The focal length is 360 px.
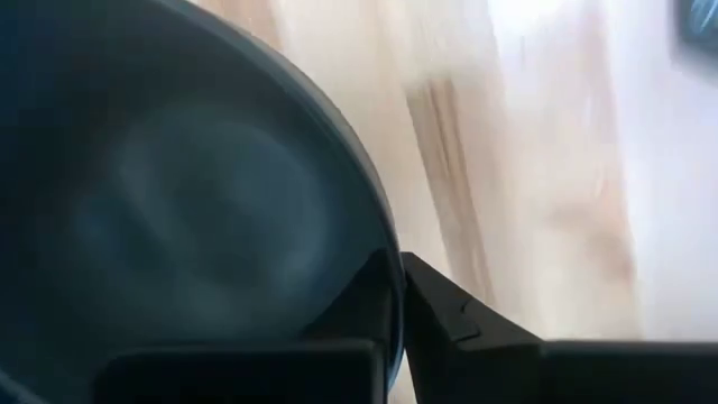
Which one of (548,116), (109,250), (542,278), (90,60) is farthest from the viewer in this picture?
(542,278)

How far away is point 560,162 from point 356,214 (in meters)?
0.114

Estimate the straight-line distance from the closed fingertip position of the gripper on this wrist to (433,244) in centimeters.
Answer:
9.7

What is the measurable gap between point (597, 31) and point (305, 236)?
0.504 ft

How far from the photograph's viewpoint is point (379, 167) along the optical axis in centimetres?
19.6

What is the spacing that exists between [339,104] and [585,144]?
122 mm

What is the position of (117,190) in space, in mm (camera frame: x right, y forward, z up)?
(-90, 134, 5)

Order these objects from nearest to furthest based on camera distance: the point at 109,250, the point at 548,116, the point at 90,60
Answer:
the point at 90,60 → the point at 109,250 → the point at 548,116

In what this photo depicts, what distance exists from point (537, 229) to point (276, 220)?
134 mm

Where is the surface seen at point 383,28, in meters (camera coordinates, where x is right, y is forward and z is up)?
(0.012, 0.177, 0.085)

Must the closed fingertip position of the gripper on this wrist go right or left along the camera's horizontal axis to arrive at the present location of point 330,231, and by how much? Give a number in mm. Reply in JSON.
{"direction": "left", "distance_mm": 21}

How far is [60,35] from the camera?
0.345 ft

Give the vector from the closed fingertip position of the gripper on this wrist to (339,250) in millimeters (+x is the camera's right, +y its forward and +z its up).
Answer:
(-18, 21, 2)

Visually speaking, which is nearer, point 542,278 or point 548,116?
point 548,116

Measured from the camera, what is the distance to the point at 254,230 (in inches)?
5.37

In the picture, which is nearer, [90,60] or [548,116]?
[90,60]

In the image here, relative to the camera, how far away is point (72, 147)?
0.126 m

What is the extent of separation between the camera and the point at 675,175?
0.545 feet

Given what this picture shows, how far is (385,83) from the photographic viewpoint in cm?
18.3

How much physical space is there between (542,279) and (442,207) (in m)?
0.066

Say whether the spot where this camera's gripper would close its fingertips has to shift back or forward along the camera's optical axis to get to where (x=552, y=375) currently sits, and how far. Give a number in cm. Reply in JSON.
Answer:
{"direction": "back", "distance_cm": 7.4}

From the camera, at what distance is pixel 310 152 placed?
0.122m

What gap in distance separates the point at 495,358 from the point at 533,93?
0.158 metres

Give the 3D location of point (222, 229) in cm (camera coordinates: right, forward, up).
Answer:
(-5.2, 13.8, -1.0)

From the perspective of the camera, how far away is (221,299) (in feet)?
0.464

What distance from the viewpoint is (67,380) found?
0.425ft

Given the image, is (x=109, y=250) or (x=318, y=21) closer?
(x=109, y=250)
